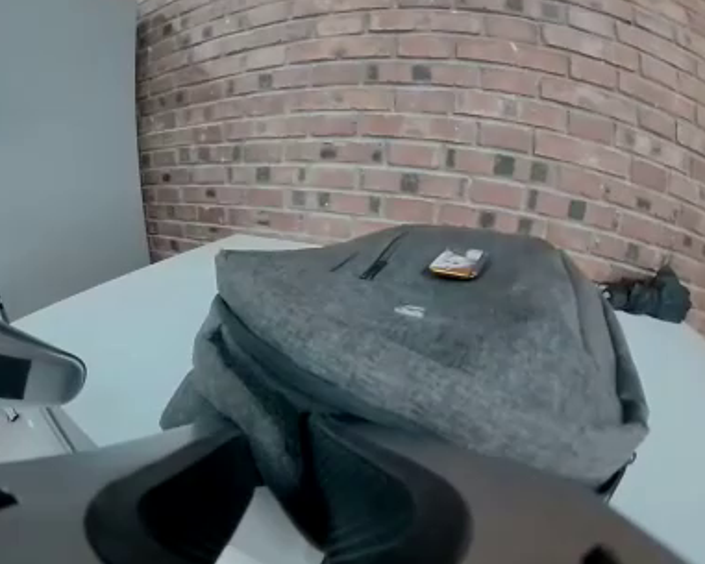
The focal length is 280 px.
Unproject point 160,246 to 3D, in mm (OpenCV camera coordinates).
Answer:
(-682, -130, 842)

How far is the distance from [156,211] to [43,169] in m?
0.42

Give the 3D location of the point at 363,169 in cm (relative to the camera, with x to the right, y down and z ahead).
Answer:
(3.2, -25.6, 62.1)

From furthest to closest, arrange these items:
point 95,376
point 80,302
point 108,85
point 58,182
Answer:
point 108,85 → point 58,182 → point 80,302 → point 95,376

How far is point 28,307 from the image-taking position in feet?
1.29

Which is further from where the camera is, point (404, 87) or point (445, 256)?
point (404, 87)

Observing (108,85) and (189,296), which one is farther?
(108,85)

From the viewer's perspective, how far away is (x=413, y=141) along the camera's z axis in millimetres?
578

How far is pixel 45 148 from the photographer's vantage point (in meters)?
0.36

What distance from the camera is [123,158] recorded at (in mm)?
599

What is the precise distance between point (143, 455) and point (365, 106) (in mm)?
678

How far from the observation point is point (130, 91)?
1.829 feet

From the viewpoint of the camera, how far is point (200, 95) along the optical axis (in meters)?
0.62

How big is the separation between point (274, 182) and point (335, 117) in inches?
8.68

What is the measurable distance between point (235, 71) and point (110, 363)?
73.8cm

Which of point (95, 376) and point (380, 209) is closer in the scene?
point (95, 376)

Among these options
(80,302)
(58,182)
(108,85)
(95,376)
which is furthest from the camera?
(108,85)

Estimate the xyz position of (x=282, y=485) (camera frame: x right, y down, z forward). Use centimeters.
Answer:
(-2.4, 8.0, 9.3)

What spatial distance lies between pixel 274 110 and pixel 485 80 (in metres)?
0.48

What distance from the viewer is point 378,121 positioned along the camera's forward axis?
0.57 m

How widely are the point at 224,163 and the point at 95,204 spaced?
1.279 ft

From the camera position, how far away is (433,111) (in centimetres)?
54.7

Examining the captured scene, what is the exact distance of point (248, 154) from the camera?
658 mm
